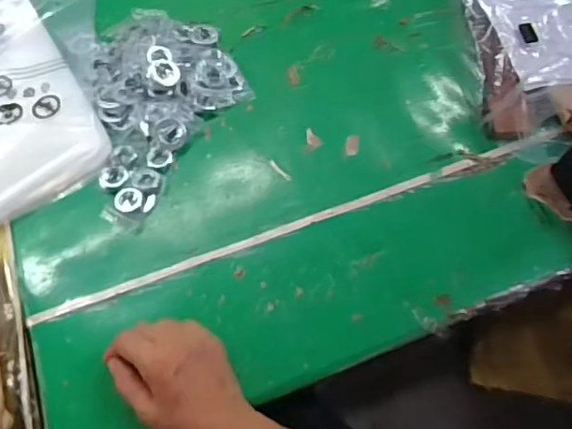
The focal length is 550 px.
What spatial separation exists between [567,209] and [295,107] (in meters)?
0.326

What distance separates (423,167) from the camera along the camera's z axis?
0.606 metres

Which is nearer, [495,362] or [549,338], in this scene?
[549,338]

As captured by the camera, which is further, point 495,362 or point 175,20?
point 495,362

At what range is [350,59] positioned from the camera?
26.45 inches

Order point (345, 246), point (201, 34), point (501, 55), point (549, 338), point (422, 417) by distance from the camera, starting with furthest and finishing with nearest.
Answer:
point (422, 417) → point (549, 338) → point (201, 34) → point (501, 55) → point (345, 246)

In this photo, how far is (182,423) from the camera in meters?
0.462

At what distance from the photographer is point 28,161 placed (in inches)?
24.67

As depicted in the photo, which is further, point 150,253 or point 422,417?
point 422,417

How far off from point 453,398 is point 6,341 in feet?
2.719

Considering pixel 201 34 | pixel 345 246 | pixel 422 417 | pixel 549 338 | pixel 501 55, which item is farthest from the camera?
pixel 422 417

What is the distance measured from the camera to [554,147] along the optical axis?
58.9 centimetres

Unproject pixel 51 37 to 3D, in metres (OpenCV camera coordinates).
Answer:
(-0.297, -0.224, 0.708)

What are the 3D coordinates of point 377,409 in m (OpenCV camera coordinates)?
(0.168, 0.353, 1.006)

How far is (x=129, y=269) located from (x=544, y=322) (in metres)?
0.656

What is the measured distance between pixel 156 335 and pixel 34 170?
10.25 inches

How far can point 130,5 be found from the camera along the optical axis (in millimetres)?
731

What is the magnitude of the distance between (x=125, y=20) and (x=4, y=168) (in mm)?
242

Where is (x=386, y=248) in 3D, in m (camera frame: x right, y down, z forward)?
(0.104, 0.035, 0.564)

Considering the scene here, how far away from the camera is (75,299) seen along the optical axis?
56.4 centimetres

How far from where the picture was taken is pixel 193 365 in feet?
1.589

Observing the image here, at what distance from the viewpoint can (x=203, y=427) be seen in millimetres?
458

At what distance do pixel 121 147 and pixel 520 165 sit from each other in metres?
0.446
